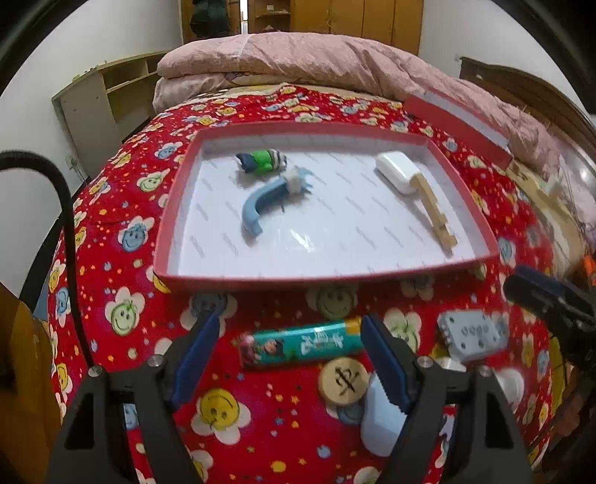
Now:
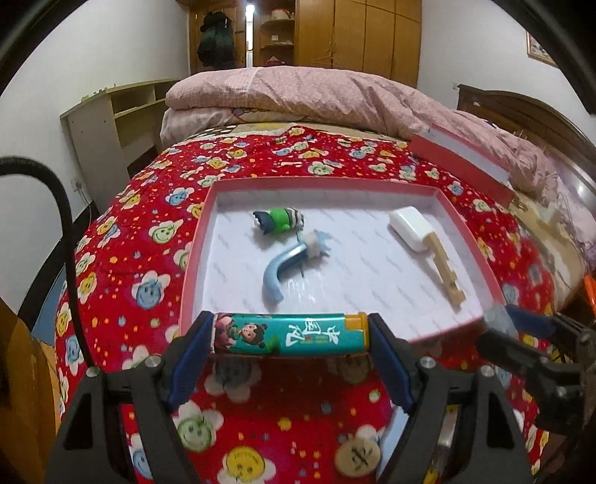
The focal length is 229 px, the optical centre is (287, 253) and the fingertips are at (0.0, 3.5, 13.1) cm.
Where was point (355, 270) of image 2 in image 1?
[338, 208]
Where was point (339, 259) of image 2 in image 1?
[322, 198]
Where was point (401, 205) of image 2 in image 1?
[389, 150]
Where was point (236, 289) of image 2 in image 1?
[216, 225]
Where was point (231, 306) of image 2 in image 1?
[211, 240]
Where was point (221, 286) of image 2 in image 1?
[202, 224]
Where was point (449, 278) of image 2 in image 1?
[439, 220]
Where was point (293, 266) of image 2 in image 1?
[274, 201]
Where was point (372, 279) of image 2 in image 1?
[356, 217]
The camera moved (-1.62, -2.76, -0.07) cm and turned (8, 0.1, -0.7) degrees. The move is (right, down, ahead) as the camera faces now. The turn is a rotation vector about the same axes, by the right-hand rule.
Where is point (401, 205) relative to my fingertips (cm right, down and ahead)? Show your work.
Match in image 1: (389, 150)
Lens distortion: too large to triangulate
Depth by eye ≈ 25.6 cm
Right of the camera ≈ 14.2 cm
Down from the camera ≈ -6.0 cm
Offset = (right, down, depth) - fingertips = (14.2, -6.0, 25.6) - (0.0, 3.5, 13.1) = (14.2, -9.5, 12.5) cm
Would closing now pinch that exact spot? no
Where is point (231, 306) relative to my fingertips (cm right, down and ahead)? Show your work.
Match in image 1: (211, 240)
Lens distortion: small
With the camera's turn undone = (211, 240) rotated by (-8, -0.1, 0.7) degrees = (210, 271)
Parallax in y = 271 - 306 = -35 px
Pixels from centre = 271 - 253 = 18 px
Depth = (focal length · move down - pixels from centre · move ahead) / parallax = (229 · (-2.76) - 18 · (-0.07)) / (-35) = (-632.04 - (-1.26)) / (-35) = -630.78 / (-35) = 18.0 cm
Right of the camera ≈ -4.6 cm
Down from the camera ≈ 4.3 cm
Offset = (right, down, depth) - fingertips = (-4.6, 4.3, 18.0) - (0.0, 3.5, 13.1) = (-4.6, 0.8, 4.9) cm
Would closing now pinch that exact spot? no
